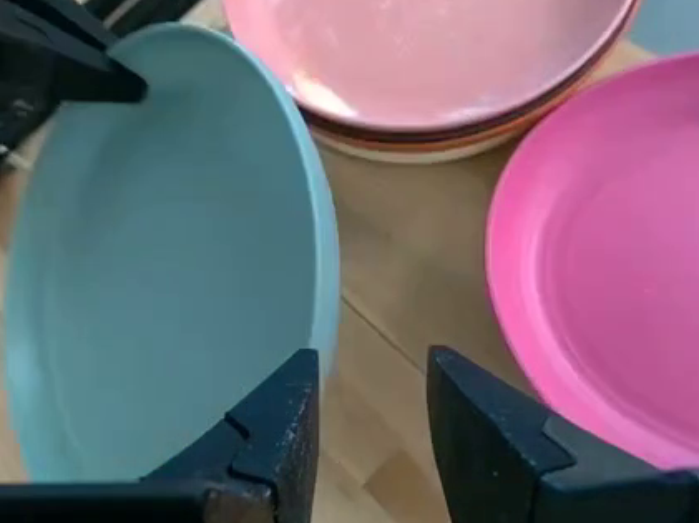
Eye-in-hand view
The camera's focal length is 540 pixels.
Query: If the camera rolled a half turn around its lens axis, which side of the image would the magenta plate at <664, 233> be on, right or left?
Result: Left
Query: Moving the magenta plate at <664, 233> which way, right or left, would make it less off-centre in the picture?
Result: Left
